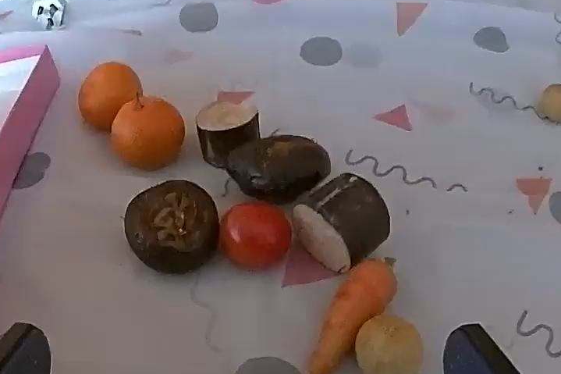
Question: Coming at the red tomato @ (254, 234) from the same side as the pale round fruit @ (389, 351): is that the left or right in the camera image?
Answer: right

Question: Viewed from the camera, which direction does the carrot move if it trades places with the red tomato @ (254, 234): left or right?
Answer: left

